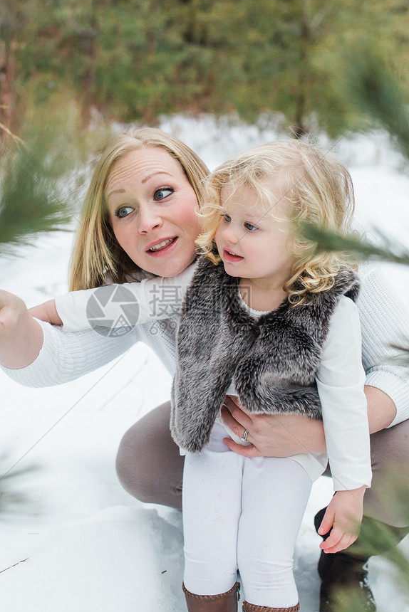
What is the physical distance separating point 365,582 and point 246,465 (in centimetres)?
37

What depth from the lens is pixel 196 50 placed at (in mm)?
5465

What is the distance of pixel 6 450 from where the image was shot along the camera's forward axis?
1.44ft

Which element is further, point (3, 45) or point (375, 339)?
point (3, 45)

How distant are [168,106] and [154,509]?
4.35m

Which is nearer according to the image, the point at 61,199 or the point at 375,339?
the point at 61,199

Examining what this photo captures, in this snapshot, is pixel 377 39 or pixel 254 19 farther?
pixel 254 19

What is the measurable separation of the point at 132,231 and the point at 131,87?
4.50m

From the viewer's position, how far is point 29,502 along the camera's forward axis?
41 centimetres

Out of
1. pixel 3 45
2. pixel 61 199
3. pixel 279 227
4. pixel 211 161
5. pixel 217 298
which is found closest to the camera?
pixel 61 199

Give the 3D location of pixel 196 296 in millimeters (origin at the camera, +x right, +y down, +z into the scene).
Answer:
(-16, -17, 1082)

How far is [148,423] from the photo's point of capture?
52.4 inches

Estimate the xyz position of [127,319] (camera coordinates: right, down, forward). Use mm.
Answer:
(-144, 24, 1099)

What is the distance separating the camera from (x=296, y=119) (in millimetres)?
1659

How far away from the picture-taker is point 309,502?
146 centimetres

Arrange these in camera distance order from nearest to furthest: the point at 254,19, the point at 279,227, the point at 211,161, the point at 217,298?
the point at 279,227 < the point at 217,298 < the point at 211,161 < the point at 254,19

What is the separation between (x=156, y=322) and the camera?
47.2 inches

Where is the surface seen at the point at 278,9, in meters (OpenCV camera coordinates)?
(0.59, -2.39, 4.86)

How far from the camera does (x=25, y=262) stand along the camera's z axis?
1.73ft

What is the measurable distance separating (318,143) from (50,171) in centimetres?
58

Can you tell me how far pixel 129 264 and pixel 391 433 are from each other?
596 millimetres

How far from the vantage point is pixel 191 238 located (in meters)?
1.06

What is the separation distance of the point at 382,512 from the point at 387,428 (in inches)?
7.3
